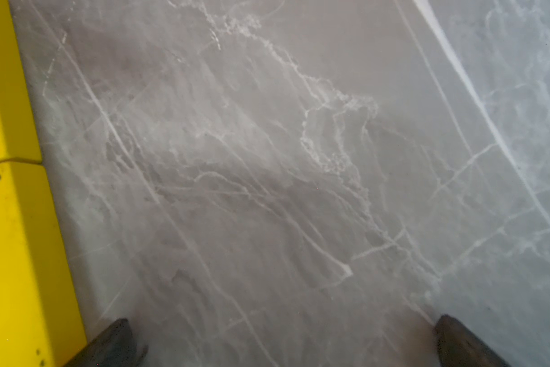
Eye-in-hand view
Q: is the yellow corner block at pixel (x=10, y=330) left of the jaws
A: Yes
